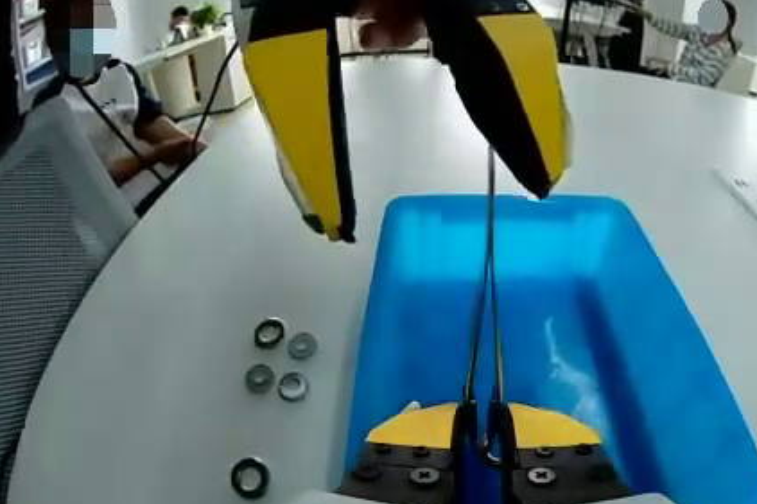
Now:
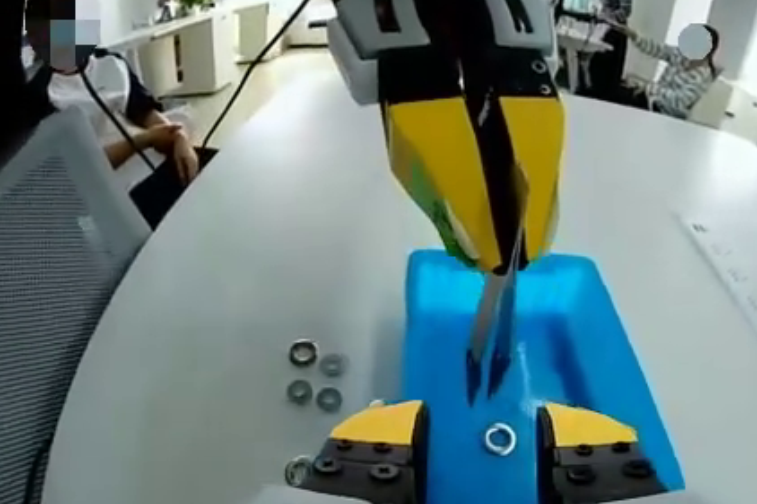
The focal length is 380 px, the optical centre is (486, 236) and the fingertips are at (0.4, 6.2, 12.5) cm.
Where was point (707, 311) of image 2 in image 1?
out of view
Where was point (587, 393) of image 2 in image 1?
[626, 371]
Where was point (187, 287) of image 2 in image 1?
[163, 272]
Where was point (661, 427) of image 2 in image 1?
[732, 403]
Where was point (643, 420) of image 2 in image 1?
[706, 398]
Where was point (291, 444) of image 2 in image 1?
[247, 437]
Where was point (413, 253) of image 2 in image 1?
[390, 204]
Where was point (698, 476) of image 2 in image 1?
out of view
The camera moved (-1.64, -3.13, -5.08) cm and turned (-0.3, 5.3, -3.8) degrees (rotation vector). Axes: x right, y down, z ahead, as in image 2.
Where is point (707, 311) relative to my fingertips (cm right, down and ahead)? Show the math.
Match in image 1: out of view, so can't triangulate
Depth ≈ 30.4 cm
Right of the camera ≈ 20.5 cm
Down from the camera ≈ 7.0 cm
From the fingertips = (right, down, depth) - fingertips = (20.5, 7.0, 30.4) - (0.4, 6.2, 12.5) = (20.1, 0.8, 17.9) cm
If I closed now, would that point be between the fingertips? no
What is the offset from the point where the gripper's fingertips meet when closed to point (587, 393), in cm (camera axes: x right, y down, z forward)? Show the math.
Match in image 1: (626, 371)
Lens distortion: too large to triangulate
Depth ≈ 21.7 cm
Right of the camera ≈ 6.3 cm
Down from the camera ≈ 9.9 cm
From the fingertips = (right, down, depth) - fingertips = (6.3, 9.9, 21.7) - (0.4, 6.2, 12.5) = (5.9, 3.7, 9.2) cm
If I closed now, would that point be between the fingertips? no
